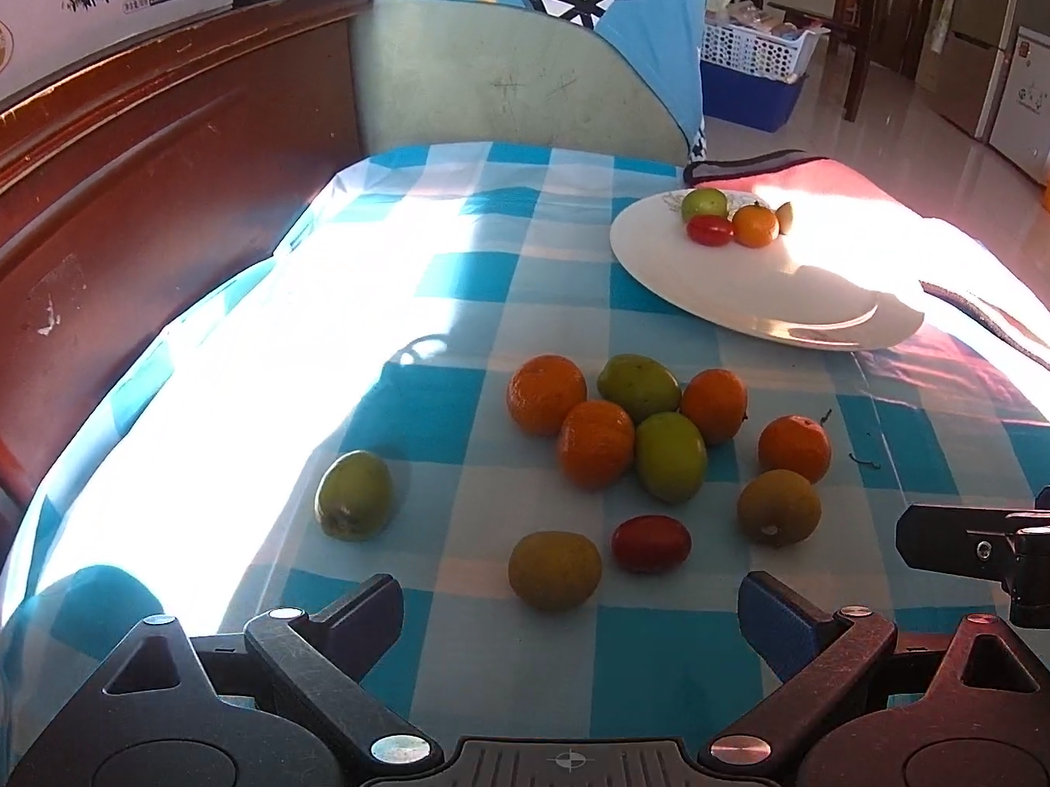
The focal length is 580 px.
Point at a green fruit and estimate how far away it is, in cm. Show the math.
Location: (668, 439)
Opposite edges: (671, 412), (671, 503)
Span in the image = 503 - 412 = 91 px
Physical span: about 3.4 cm
Depth = focal length * physical span / span in the image = 580 * 3.4 / 91 = 21.7 cm
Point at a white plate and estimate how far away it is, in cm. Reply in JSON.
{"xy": [814, 291], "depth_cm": 32.4}
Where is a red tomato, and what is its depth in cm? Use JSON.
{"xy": [711, 232], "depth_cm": 34.6}
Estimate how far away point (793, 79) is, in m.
1.45
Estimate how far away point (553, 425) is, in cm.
22.9
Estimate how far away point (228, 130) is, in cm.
27.6
